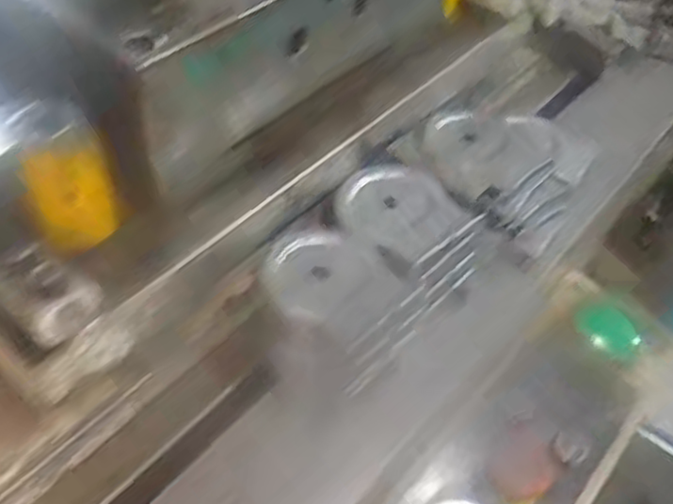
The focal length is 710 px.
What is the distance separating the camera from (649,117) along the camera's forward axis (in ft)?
3.759

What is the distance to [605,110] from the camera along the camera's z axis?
1147 mm

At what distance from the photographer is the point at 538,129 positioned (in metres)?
0.819

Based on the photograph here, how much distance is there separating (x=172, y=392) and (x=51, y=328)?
148mm

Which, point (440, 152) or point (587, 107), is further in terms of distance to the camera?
point (587, 107)

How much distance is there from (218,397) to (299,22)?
12.24 inches

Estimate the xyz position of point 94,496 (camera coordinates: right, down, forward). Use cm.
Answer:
(-18.4, 18.6, 54.1)

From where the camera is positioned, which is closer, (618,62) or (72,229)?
(72,229)

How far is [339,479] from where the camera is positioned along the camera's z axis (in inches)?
23.23

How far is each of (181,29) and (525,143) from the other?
0.416 metres

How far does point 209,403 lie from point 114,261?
0.539ft

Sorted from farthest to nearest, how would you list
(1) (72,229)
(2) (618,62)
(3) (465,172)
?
1. (2) (618,62)
2. (3) (465,172)
3. (1) (72,229)

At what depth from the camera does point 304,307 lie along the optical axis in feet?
1.848

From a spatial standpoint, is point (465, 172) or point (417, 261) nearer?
point (417, 261)

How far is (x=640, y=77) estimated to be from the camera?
1085mm

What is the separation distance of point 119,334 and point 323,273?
18.9cm

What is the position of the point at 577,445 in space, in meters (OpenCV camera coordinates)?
(0.226, 0.181, 0.667)

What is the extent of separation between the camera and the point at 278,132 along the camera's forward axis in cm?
58.6

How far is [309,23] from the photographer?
56.1 centimetres

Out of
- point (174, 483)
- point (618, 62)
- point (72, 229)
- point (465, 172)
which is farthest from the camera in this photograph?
point (618, 62)

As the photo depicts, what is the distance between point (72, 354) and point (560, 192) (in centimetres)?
52.3

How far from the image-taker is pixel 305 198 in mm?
630

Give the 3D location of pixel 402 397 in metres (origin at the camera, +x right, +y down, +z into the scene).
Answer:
(0.058, 0.128, 0.628)
